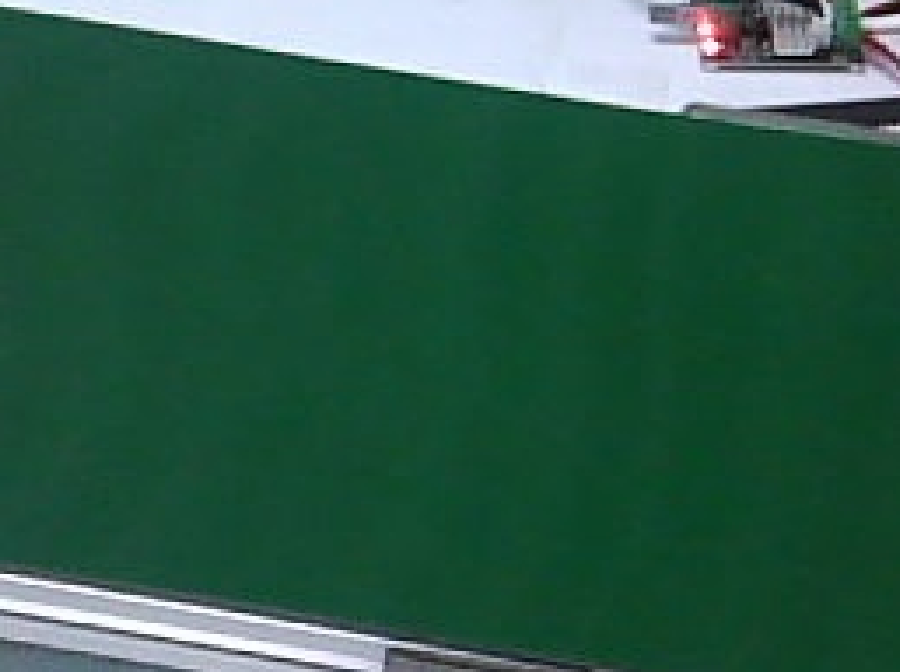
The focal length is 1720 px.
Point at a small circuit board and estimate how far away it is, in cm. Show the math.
Position in the image: (740, 26)
Edges: (656, 22), (859, 22)
Size in the image = 859 - 656 = 203 px
Physical size ≈ 6.0 cm
Depth = focal length * physical size / size in the image = 1720 * 6.0 / 203 = 50.8 cm
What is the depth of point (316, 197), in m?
0.36
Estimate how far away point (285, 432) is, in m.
0.32
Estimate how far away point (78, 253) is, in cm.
34.4
